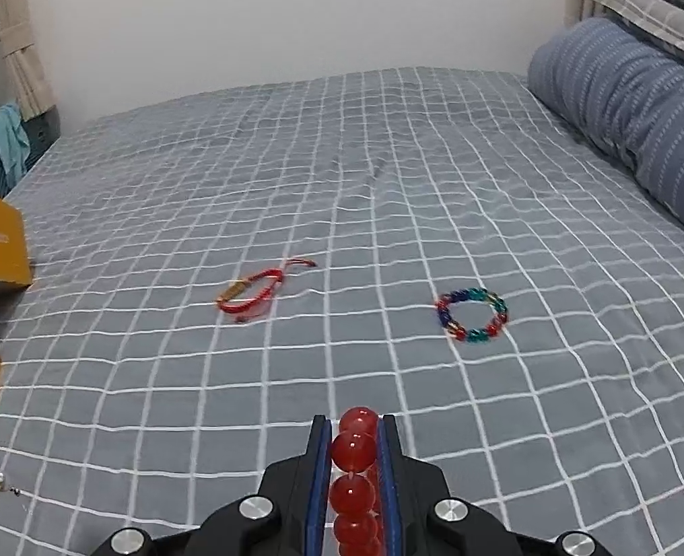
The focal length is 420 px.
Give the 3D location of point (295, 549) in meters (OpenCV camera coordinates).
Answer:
(-0.009, 0.048, 0.062)

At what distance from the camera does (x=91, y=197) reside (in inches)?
29.19

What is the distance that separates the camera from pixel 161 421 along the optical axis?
28.0 cm

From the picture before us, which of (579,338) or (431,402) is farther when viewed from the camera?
(579,338)

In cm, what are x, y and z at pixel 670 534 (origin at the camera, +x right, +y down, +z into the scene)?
(21.0, 15.5, 16.2)

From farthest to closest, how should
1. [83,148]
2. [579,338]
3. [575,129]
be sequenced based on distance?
[83,148], [575,129], [579,338]

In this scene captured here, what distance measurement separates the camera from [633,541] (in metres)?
0.167

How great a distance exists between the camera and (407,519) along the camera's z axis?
0.068m

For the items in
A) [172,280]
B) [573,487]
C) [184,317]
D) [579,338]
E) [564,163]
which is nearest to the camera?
[573,487]

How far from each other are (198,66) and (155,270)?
0.912m

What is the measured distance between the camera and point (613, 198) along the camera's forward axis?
0.541 m

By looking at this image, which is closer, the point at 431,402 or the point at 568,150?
the point at 431,402

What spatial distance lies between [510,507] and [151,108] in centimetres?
129.0

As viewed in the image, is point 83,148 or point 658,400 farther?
point 83,148

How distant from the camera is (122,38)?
1.002 metres

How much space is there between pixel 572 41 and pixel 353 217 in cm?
70.1

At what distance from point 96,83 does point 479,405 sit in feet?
4.649

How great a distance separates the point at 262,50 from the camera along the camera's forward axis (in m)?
1.065

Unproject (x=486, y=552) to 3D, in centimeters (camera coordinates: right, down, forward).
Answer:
(2.5, 4.6, 5.6)

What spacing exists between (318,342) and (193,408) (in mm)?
113

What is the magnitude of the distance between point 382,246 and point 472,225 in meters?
0.122

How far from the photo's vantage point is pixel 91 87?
42.60 inches

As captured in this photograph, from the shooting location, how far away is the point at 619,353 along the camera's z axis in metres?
0.290
